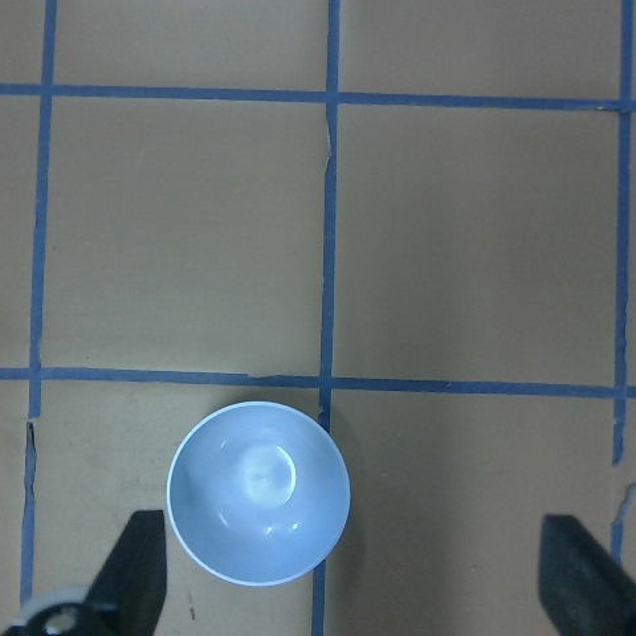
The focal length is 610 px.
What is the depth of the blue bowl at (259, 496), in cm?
46.3
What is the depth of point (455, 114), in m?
0.507
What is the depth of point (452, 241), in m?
0.506
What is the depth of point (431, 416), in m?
0.506
